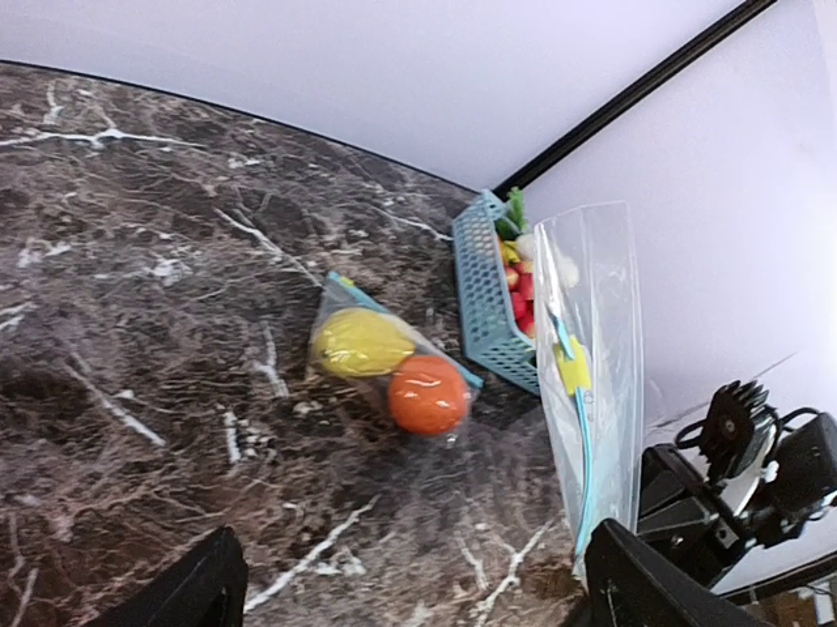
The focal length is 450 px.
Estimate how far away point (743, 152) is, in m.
0.65
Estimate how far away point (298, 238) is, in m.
0.46
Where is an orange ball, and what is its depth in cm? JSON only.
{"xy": [428, 391], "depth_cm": 38.4}
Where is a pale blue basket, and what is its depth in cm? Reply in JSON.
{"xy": [495, 342], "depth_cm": 52.5}
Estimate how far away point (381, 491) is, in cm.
36.5
